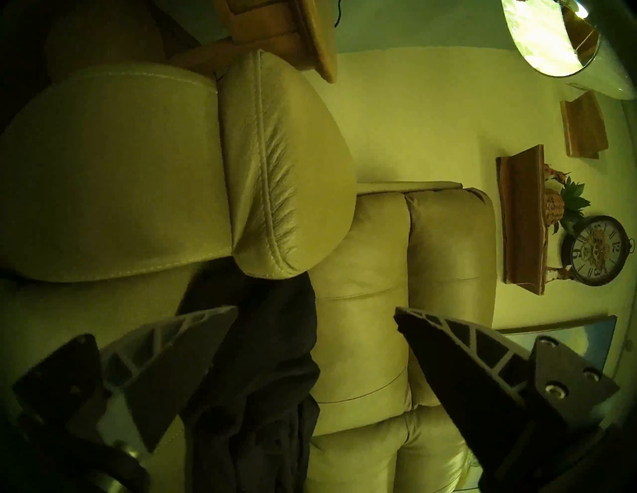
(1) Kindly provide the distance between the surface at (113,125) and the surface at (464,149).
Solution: My estimate is 130.3 centimeters.
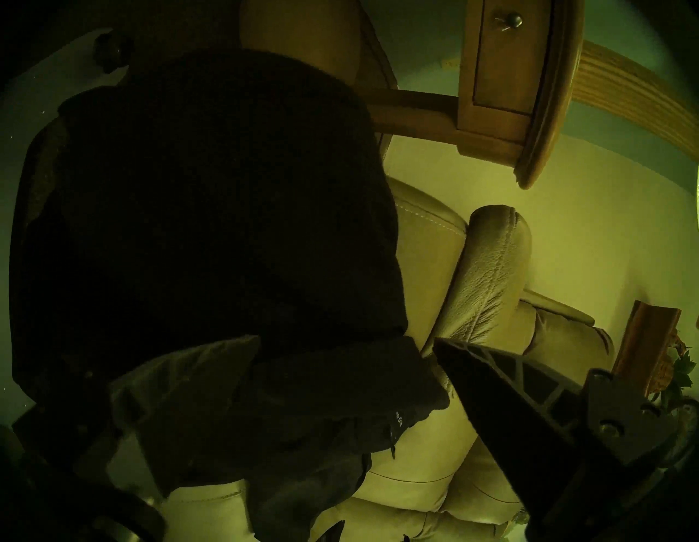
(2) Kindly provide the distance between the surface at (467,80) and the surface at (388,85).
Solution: My estimate is 106.9 centimeters.
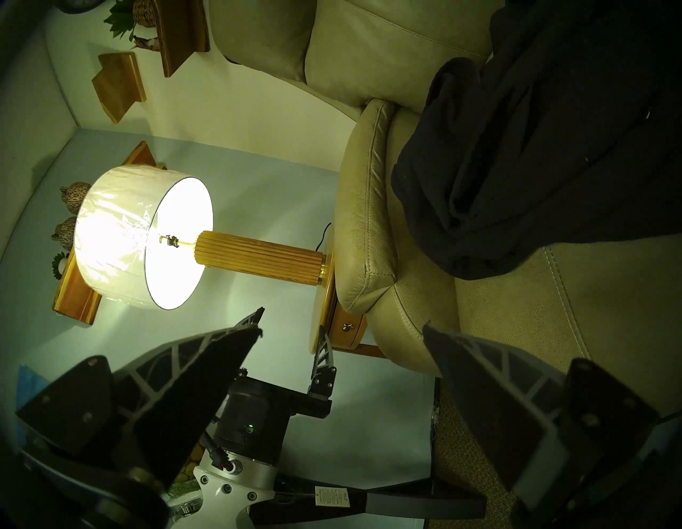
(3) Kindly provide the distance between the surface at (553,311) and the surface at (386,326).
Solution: My estimate is 22.6 centimeters.
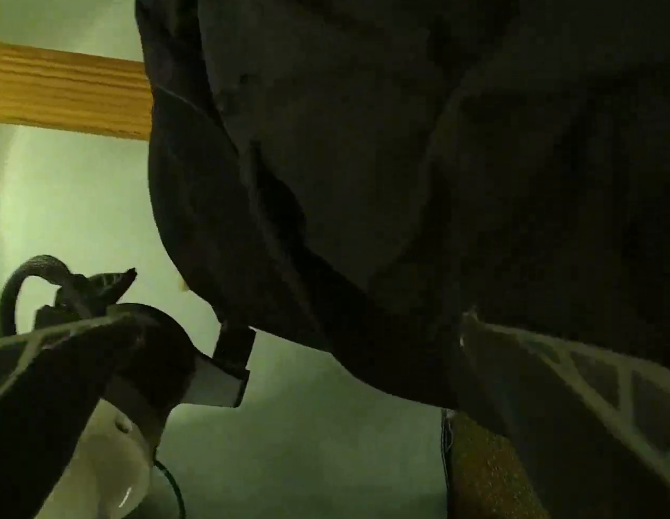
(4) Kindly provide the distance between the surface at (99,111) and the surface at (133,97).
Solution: My estimate is 5.2 centimeters.
